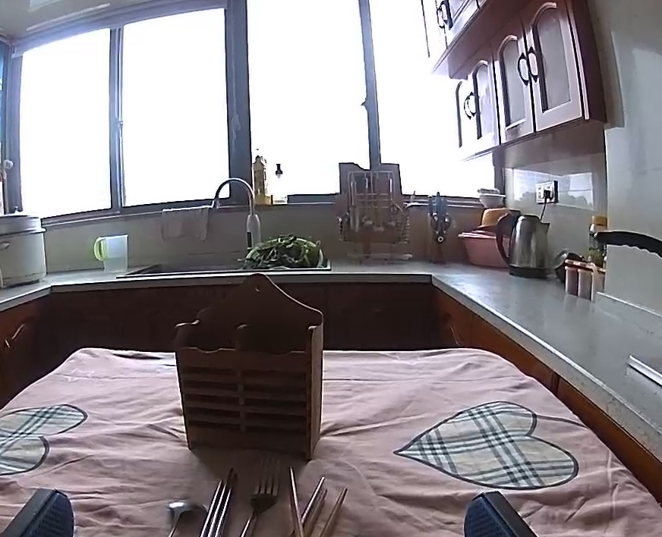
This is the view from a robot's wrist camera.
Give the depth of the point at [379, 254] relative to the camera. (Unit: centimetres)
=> 197.6cm.
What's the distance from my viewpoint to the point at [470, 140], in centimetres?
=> 193.5cm.
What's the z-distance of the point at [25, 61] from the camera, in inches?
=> 86.4in.
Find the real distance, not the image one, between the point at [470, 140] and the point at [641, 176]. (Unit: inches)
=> 44.8in.
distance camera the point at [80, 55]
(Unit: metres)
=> 2.215m.
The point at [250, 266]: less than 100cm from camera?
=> No.
